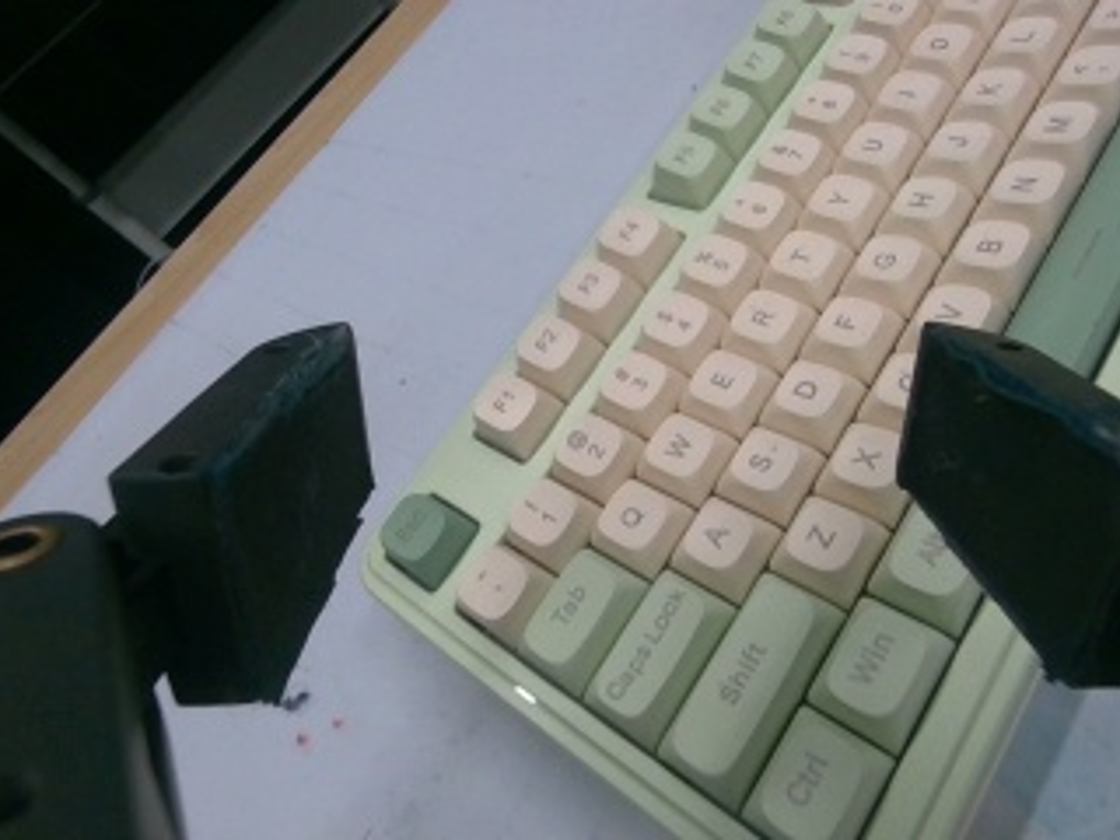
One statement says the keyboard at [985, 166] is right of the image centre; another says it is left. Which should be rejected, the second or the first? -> The second.
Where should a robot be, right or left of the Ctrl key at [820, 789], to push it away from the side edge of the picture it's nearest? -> Right.
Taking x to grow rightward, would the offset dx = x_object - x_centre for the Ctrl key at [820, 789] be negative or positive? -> Positive.
